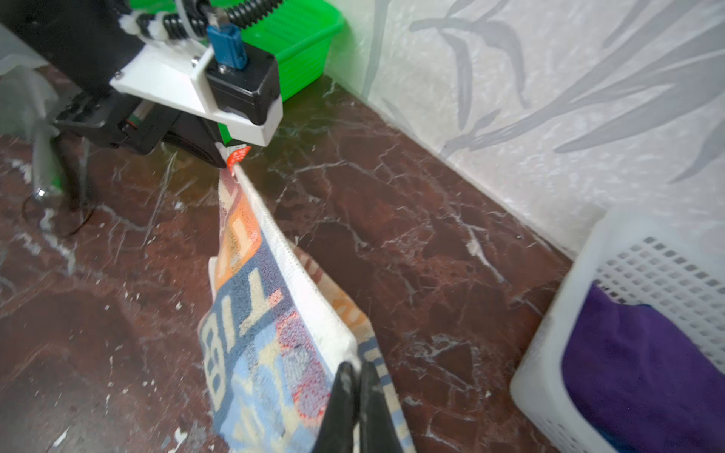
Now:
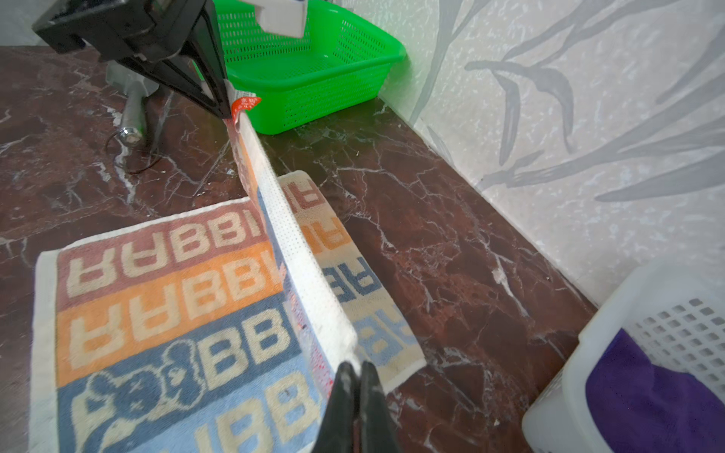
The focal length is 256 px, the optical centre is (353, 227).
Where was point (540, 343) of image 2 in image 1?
[518, 305]
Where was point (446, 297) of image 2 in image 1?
[427, 284]
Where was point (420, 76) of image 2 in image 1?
[364, 44]
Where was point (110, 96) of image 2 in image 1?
[11, 146]
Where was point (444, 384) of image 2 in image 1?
[437, 372]
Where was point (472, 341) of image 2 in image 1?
[456, 322]
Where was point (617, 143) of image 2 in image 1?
[569, 93]
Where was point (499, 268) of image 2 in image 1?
[472, 240]
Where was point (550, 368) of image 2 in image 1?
[530, 327]
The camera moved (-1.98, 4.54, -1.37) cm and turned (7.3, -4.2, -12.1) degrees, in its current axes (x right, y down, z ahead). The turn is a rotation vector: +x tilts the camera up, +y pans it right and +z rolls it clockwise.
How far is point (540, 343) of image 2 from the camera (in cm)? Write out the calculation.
Match in image 1: (518, 305)
Lens distortion: small, but non-square pixels can throw off triangulation
Depth ≈ 30.3 cm
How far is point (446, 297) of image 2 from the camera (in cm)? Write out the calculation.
Match in image 1: (427, 284)
Lens distortion: small
Corrected for the turn = (427, 284) rotated by (-7.3, 4.2, 12.1) degrees = (433, 339)
Shift in y = 339 − 297 = 42 px
Pixels from centre = 339 − 227 = 112 px
Depth = (focal length × move down − pixels from centre × move ahead) ÷ shift = (256 × 4.54 − 112 × (-1.37)) ÷ 42 = (1162.24 − (-153.44)) ÷ 42 = 1315.68 ÷ 42 = 31.3 cm
